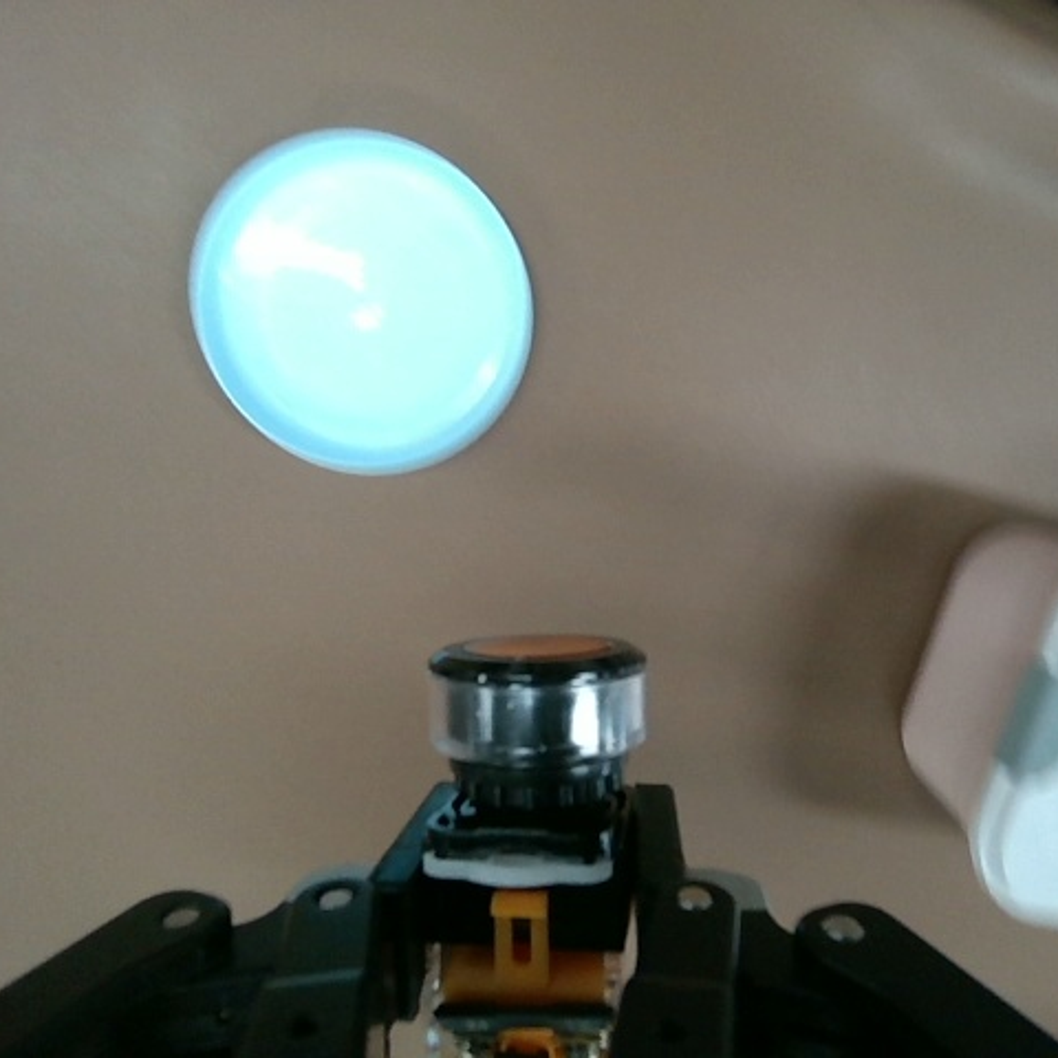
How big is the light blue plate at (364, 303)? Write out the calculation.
Physical span ~ 19.1 cm
Opposite edges: (234, 175), (485, 426)
Span in pixels = sqrt((485 - 234)**2 + (426 - 175)**2) = 355 px
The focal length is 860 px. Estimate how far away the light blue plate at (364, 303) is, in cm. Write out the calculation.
Distance = focal length * physical span / span in pixels = 860 * 19.1 / 355 = 46.3 cm
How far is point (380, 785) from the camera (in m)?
0.57
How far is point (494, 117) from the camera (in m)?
0.49
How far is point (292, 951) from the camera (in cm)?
10.1
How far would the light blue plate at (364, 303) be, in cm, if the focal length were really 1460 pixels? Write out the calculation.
Distance = focal length * physical span / span in pixels = 1460 * 19.1 / 355 = 78.6 cm
